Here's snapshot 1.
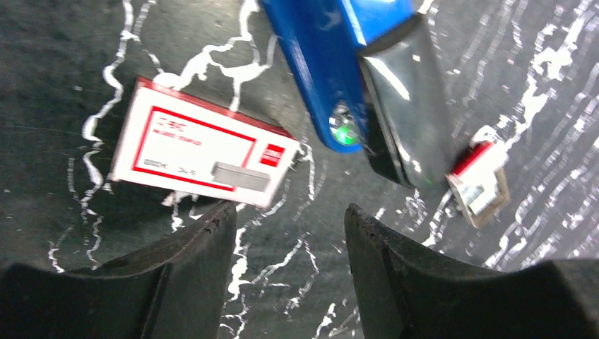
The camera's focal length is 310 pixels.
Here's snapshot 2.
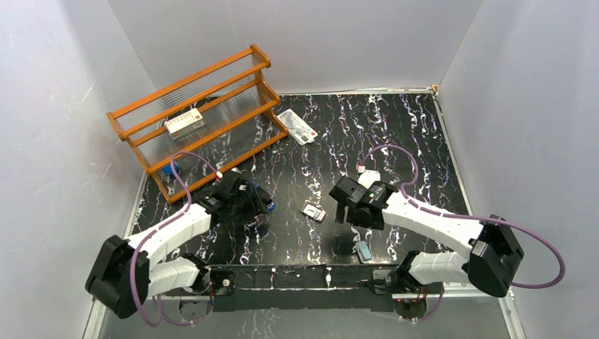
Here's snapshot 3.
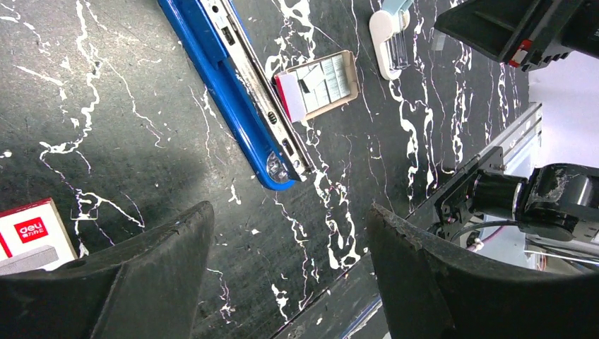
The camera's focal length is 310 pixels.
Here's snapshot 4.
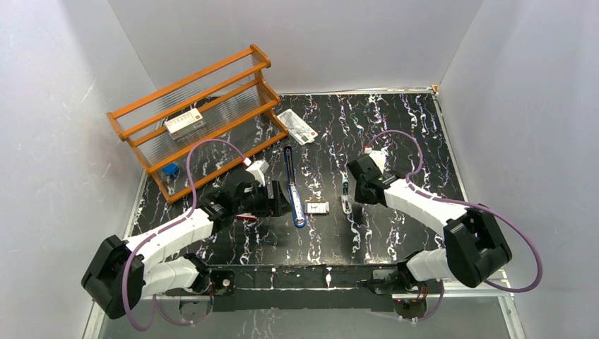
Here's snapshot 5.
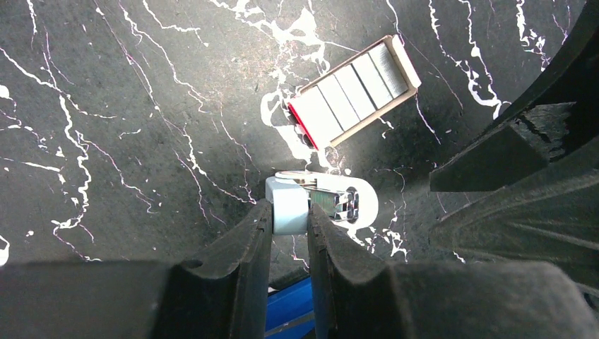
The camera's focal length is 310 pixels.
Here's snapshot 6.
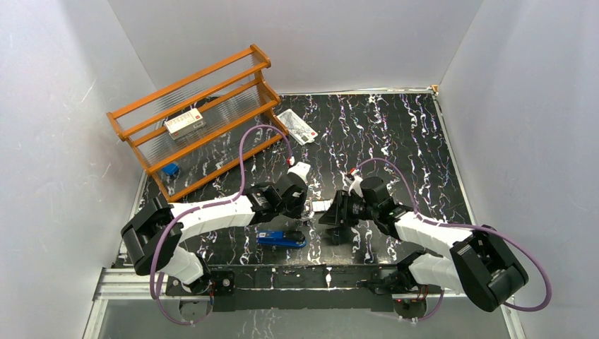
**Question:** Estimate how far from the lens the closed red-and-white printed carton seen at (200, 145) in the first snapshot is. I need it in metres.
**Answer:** Around 0.121 metres.

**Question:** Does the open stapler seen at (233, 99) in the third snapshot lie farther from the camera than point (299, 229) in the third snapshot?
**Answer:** no

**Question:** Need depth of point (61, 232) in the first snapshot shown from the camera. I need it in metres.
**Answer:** Maybe 0.131 metres.

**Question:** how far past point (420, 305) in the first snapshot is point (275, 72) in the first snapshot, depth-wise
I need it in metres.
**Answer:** Point (275, 72) in the first snapshot sits 0.074 metres further back.

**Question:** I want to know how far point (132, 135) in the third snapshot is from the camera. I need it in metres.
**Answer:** 0.177 metres or so.

